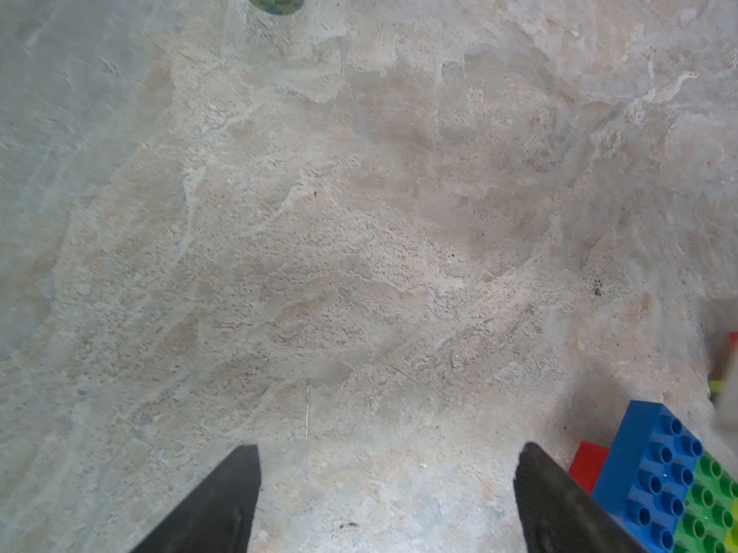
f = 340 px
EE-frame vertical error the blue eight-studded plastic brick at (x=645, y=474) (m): down by 0.07
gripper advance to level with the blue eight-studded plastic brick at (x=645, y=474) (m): 0.04
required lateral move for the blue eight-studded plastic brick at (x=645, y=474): right
